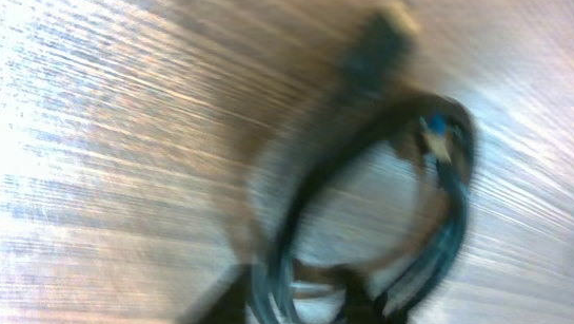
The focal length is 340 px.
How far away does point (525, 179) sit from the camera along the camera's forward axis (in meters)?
0.17

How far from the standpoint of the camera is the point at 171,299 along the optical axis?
0.13 meters

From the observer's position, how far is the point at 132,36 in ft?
0.28

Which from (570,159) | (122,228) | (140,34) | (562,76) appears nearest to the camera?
(140,34)

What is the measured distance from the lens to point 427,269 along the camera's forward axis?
17.4cm

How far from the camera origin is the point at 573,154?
17.2cm

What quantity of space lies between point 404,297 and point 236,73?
15.0 centimetres

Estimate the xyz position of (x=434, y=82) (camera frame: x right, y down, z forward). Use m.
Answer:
(0.053, -0.028, 0.121)

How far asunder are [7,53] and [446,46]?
0.406ft

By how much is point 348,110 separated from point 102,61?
0.07 m

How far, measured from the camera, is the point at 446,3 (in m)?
0.11

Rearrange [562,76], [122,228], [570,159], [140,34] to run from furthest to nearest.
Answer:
[570,159] → [562,76] → [122,228] → [140,34]

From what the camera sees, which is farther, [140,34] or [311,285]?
[311,285]

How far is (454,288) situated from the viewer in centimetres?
19.6

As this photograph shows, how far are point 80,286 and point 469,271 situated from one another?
0.19m

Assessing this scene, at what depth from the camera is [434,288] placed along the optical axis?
0.612 ft

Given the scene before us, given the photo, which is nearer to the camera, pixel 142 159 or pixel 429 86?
pixel 142 159

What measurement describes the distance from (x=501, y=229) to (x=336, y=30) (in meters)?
0.15

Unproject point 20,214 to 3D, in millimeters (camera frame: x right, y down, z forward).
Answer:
(-74, 15, 97)

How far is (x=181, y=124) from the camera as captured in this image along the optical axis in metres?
0.10

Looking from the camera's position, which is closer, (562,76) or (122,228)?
(122,228)

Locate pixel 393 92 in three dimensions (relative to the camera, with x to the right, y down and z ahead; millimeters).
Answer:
(37, -24, 117)

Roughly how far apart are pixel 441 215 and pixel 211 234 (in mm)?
106
